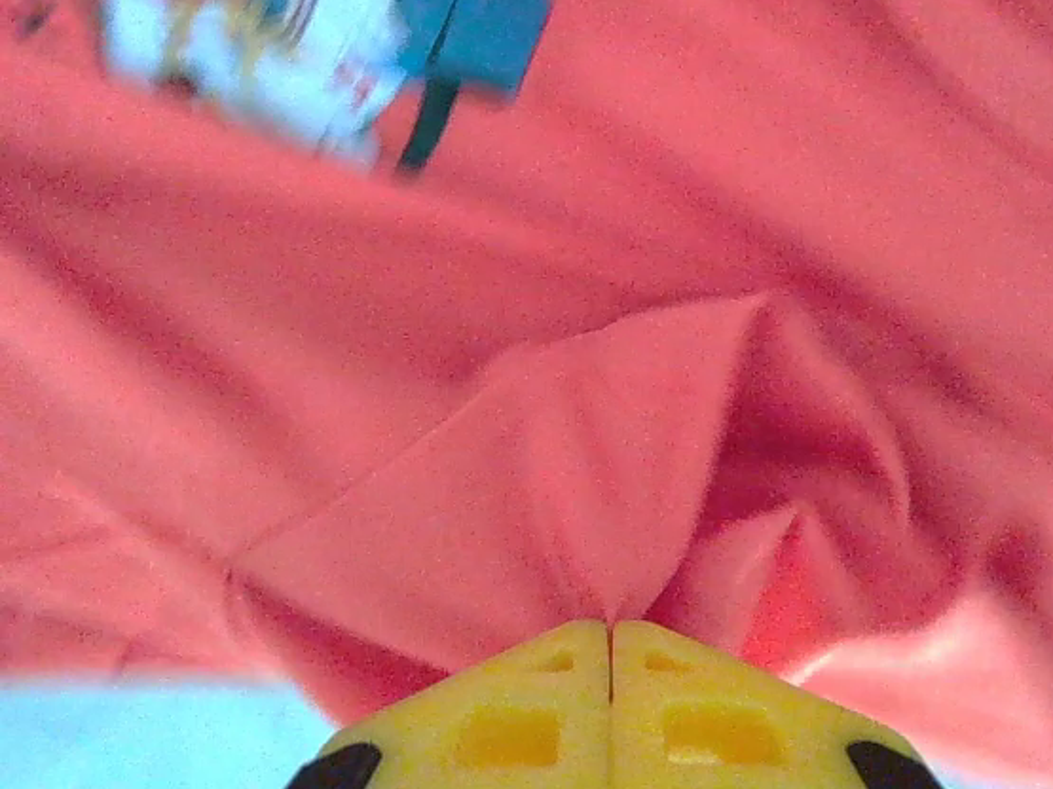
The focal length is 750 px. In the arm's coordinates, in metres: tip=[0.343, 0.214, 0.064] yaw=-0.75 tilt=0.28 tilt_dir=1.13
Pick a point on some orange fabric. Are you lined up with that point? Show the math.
Orange fabric: at (786, 340)
Spot straight below the gripper: (626, 555)
Gap right in the picture ≈ 0.026 m
Gap up in the picture ≈ 0.035 m
Picture right, in the arm's axes = (cos(yaw), sin(yaw)) = (cos(-0.75), sin(-0.75)) = (0.732, -0.682)
Picture up, in the arm's axes = (-sin(yaw), cos(yaw)) = (0.682, 0.732)
Move = gap right * picture right + gap up * picture up = 0.026 * (0.732, -0.682) + 0.035 * (0.682, 0.732) = (0.043, 0.008) m
New position = tip + move = (0.343, 0.214) + (0.043, 0.008) = (0.386, 0.222) m
Length of the move = sqrt(0.043^2 + 0.008^2) = 0.044 m
Lined up (within 0.02 m)? 0.044 >= 0.02, so no
